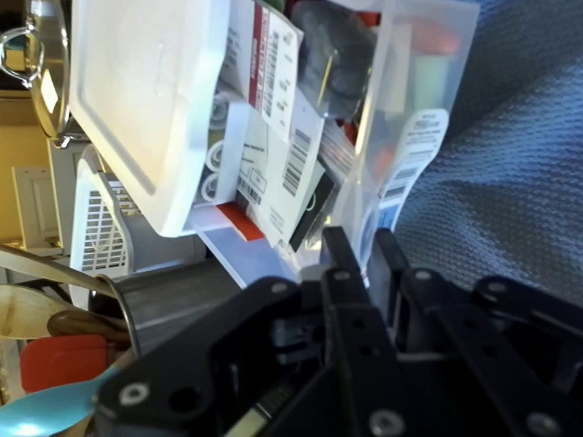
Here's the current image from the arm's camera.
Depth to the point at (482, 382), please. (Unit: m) 0.082 m
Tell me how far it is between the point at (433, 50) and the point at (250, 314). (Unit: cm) 12.7 cm
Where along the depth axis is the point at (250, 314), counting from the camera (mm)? 108 mm
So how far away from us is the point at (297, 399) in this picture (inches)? 3.4 in
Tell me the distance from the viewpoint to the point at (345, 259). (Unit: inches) 5.6 in
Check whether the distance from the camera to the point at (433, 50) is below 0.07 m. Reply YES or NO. NO
